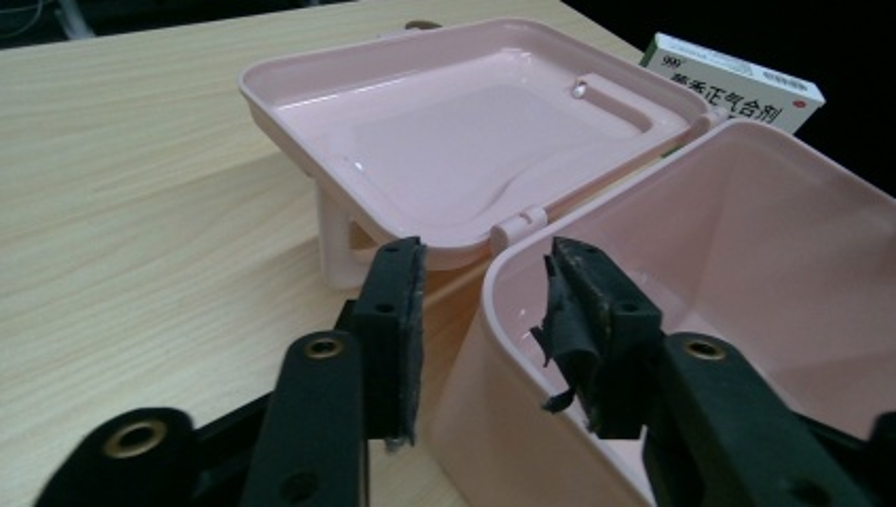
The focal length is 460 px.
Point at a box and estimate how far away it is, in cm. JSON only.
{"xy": [763, 96], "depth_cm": 37.2}
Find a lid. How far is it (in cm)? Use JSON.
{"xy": [455, 127], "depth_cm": 24.9}
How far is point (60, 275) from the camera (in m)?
0.24
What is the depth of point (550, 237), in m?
0.16
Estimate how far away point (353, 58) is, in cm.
25.2
